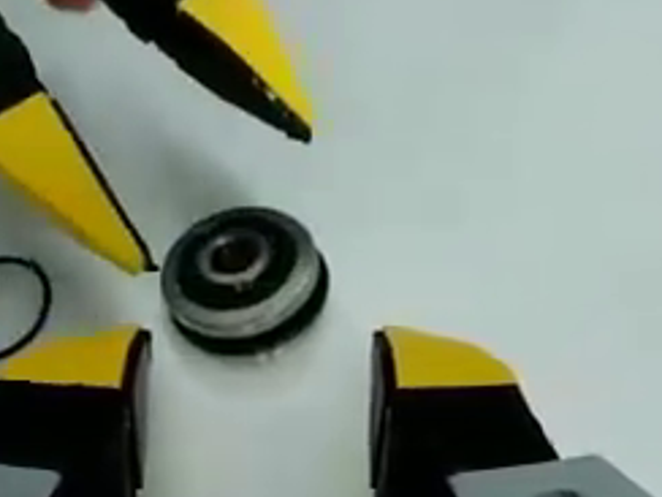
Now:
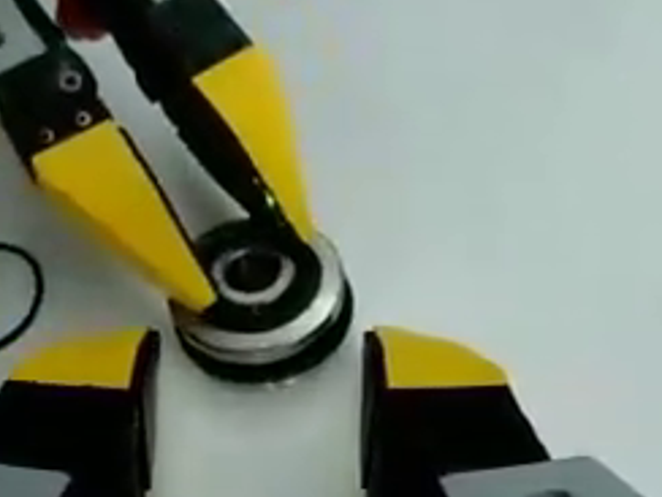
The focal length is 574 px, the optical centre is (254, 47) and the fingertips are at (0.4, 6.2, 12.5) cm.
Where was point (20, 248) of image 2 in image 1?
[26, 260]
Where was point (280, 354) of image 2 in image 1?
[263, 327]
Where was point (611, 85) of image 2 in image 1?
[575, 57]
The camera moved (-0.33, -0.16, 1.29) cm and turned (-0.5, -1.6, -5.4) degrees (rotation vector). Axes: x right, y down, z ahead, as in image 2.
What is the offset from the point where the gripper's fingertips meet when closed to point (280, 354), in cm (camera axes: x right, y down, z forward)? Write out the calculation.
Same point in image 1: (263, 327)
Lens distortion: too large to triangulate
Depth by eye ~ 11.2 cm
Right of the camera ~ 0.6 cm
Down from the camera ~ 6.7 cm
From the fingertips = (right, down, depth) - fingertips = (0.6, 6.7, 11.2) - (0.4, 6.2, 12.5) = (0.2, 0.5, -1.3) cm
Is that point where the fingertips would close? yes
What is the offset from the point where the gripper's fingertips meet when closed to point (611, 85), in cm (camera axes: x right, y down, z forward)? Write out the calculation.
Same point in image 1: (575, 57)
Lens distortion: too large to triangulate
Depth by eye ~ 19.8 cm
Right of the camera ~ 14.3 cm
Down from the camera ~ 1.5 cm
From the fingertips = (right, down, depth) - fingertips = (14.3, 1.5, 19.8) - (0.4, 6.2, 12.5) = (13.9, -4.7, 7.3) cm
Is that point where the fingertips would close? no
